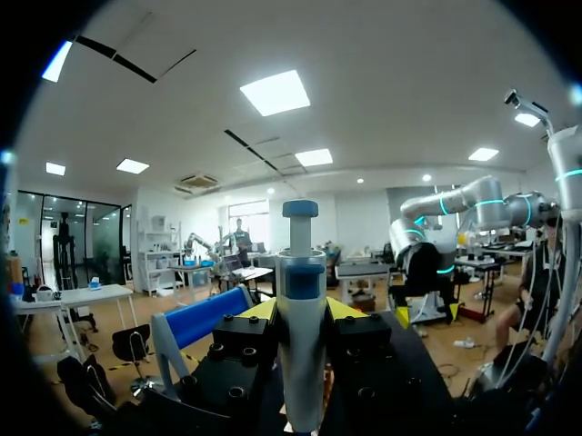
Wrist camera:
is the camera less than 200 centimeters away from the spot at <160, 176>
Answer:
No
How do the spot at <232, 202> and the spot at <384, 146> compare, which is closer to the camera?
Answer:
The spot at <384, 146>
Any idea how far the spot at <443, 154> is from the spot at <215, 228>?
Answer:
Roughly 672 centimeters
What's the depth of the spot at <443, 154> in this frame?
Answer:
Roughly 293 centimeters
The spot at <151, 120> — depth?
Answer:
Roughly 156 centimeters
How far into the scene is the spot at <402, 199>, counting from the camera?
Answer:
Roughly 513 centimeters
